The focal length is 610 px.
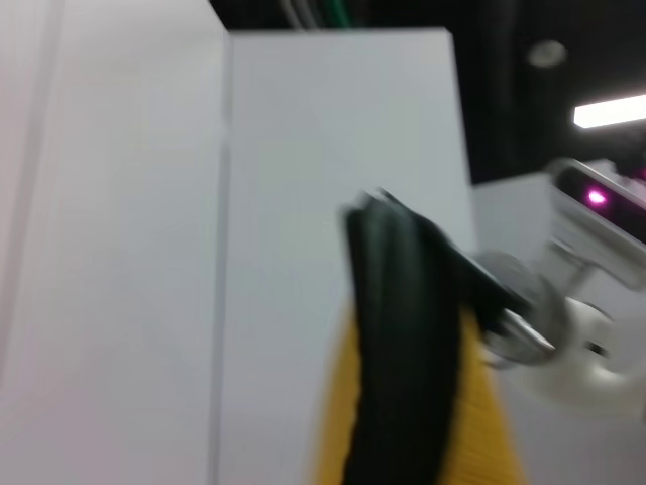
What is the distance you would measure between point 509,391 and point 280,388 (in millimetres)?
732

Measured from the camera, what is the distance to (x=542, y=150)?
409.8 cm

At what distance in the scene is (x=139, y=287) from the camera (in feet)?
2.261

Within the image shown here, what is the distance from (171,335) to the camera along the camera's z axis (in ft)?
2.435

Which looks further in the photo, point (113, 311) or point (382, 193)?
point (382, 193)

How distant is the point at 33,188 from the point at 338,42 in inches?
24.44

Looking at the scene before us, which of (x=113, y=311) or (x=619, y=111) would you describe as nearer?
(x=113, y=311)

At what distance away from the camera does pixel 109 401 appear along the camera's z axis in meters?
0.624

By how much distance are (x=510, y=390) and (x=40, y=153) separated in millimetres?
1108

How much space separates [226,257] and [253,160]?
164 mm

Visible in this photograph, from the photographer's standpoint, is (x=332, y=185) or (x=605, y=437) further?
(x=605, y=437)

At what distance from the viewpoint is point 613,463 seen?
121.0 centimetres

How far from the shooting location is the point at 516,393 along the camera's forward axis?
1340 mm

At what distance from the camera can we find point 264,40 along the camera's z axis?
3.367 feet

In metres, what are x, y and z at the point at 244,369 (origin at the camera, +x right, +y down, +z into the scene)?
(-0.094, 0.164, 0.811)

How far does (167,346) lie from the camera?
0.733m

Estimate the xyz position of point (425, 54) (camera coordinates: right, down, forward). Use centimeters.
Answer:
(17.6, -30.9, 99.8)

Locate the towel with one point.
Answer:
(485, 425)
